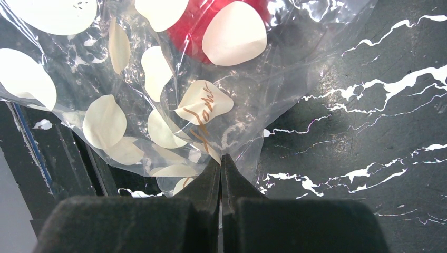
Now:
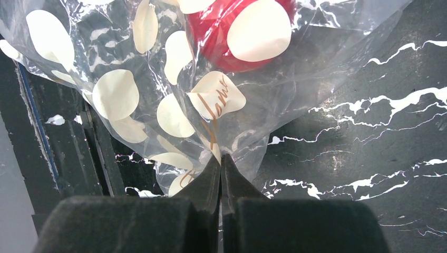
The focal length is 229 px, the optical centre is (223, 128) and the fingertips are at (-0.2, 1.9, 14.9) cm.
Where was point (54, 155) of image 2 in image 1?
[45, 160]
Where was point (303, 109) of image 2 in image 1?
[292, 99]
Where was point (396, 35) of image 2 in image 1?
[388, 12]
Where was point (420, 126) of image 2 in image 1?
[417, 110]
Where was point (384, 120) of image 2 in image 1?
[378, 106]
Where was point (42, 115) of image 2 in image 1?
[29, 121]
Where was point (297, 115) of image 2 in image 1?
[287, 108]
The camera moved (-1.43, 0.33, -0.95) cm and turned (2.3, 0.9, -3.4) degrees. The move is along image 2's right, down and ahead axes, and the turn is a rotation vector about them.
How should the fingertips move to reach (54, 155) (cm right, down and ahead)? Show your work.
Match in image 1: (45, 160)
Lens distortion: small
Corrected for the turn = (45, 160) rotated by (-2.3, -0.9, 3.4) degrees = (36, 159)
Shift in x = 36 - 54 = -18 px
Pixels from centre = 36 - 223 = -187 px
Depth = (focal length * move right - pixels from centre * move ahead) / shift = (229 * (-1.43) - (-187) * (-0.95)) / (-18) = (-327.47 - 177.65) / (-18) = -505.12 / (-18) = 28.1 cm
Right of the camera ≈ -21.1 cm
Down from the camera ≈ 3.3 cm
From the fingertips = (right, down, depth) - fingertips = (-21.1, 3.3, 28.1) - (-0.2, 1.9, 14.9) = (-20.9, 1.4, 13.2) cm
Would closing now pinch that exact spot? no
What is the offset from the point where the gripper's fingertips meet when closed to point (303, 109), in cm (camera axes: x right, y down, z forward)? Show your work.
Match in image 1: (292, 99)
Lens distortion: small
Corrected for the turn = (292, 99) rotated by (-2.3, -0.9, 3.4) degrees = (289, 112)
Shift in x = 289 - 303 = -14 px
Pixels from centre = 289 - 223 = 66 px
Depth = (focal length * move right - pixels from centre * move ahead) / shift = (229 * (-1.43) - 66 * (-0.95)) / (-14) = (-327.47 - (-62.7)) / (-14) = -264.77 / (-14) = 18.9 cm
Right of the camera = (x - centre x) * depth / focal length = (303 - 223) * 18.9 / 229 = 6.6 cm
Down from the camera = (y - centre y) * depth / focal length = (109 - 128) * 18.9 / 229 = -1.6 cm
From the fingertips = (right, down, depth) - fingertips = (6.6, -1.6, 18.9) - (-0.2, 1.9, 14.9) = (6.8, -3.5, 4.0) cm
Would closing now pinch that exact spot? no
